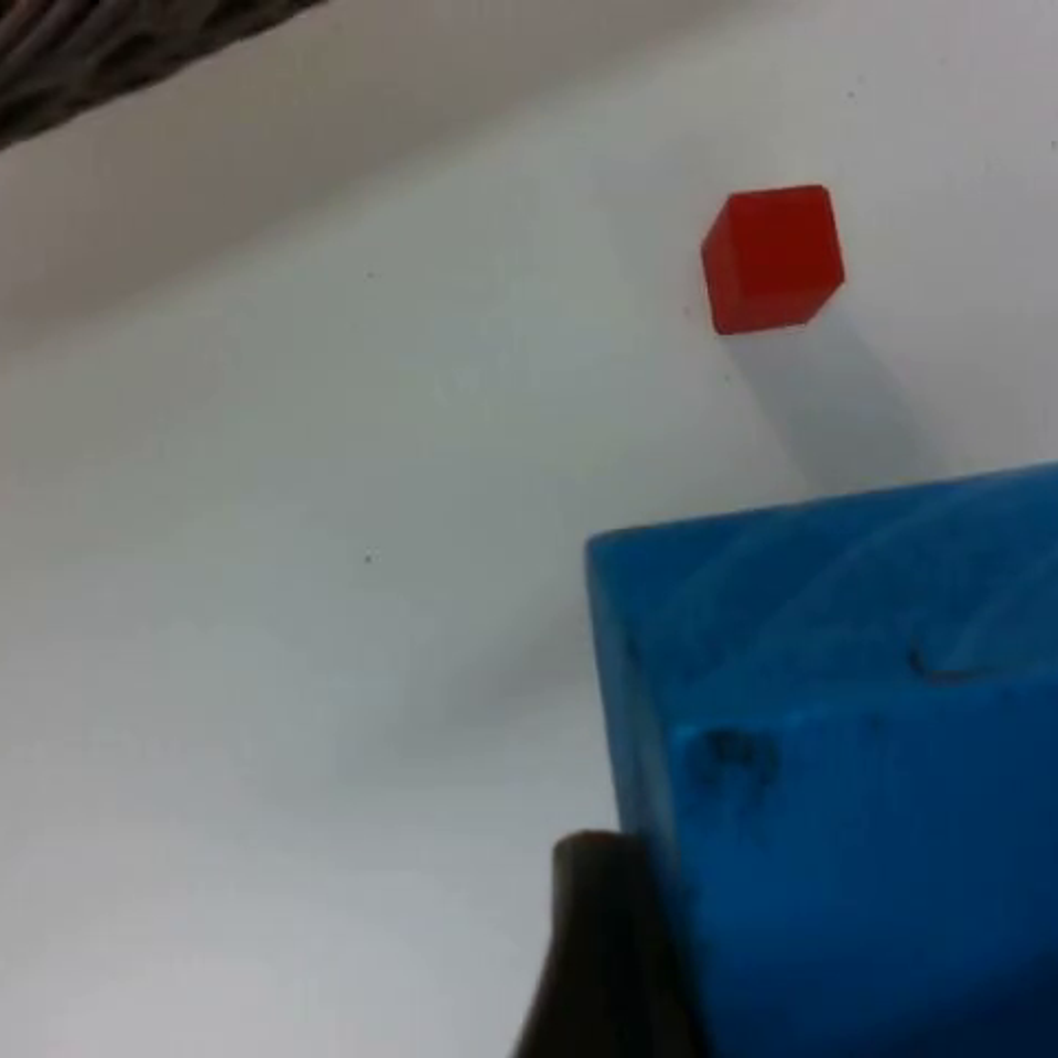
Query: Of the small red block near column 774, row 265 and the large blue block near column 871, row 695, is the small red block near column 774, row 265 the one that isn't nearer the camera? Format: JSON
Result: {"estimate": "yes"}
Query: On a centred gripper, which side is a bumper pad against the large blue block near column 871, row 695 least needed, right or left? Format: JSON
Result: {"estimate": "left"}
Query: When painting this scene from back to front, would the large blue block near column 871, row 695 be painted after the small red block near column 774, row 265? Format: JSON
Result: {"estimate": "yes"}
